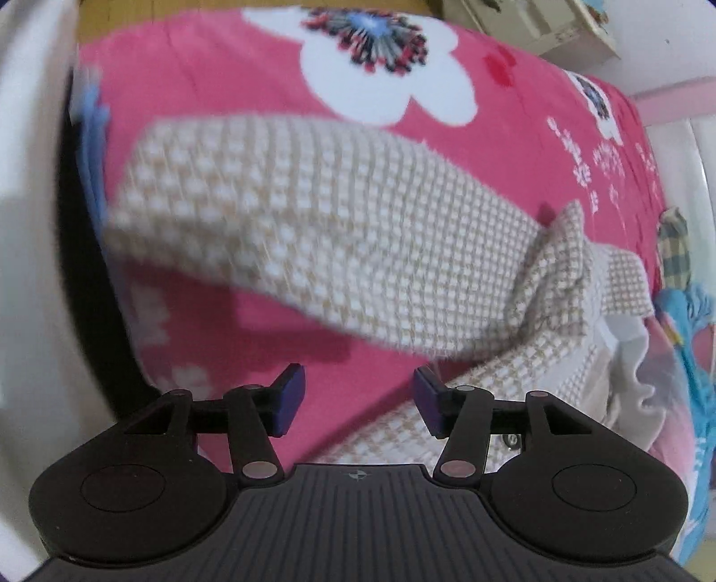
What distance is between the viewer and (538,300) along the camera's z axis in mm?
279

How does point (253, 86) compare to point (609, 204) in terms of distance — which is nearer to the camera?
point (253, 86)

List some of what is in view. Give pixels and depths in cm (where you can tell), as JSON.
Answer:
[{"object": "cream nightstand", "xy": [537, 22]}, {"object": "pink flowered sheet", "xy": [268, 67], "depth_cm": 17.8}]

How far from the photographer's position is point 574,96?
0.424 m

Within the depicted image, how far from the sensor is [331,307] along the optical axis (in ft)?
0.621

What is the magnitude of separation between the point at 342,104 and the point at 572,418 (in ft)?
0.718

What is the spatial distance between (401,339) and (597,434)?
16.0cm

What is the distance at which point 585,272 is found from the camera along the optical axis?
11.11 inches

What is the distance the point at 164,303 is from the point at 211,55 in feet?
0.514

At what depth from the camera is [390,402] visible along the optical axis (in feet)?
0.736

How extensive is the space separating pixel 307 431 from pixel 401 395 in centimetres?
7.1

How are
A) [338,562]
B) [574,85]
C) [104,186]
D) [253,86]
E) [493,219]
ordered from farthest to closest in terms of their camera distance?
[574,85] → [493,219] → [253,86] → [104,186] → [338,562]

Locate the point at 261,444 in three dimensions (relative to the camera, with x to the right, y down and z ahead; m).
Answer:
(-0.024, 0.036, 0.071)

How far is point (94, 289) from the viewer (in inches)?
5.43

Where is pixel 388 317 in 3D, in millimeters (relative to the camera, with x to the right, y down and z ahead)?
(17, 15, 212)

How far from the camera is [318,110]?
19.5 cm

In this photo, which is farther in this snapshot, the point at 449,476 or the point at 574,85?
the point at 574,85

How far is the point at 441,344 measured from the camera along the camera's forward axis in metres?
0.236
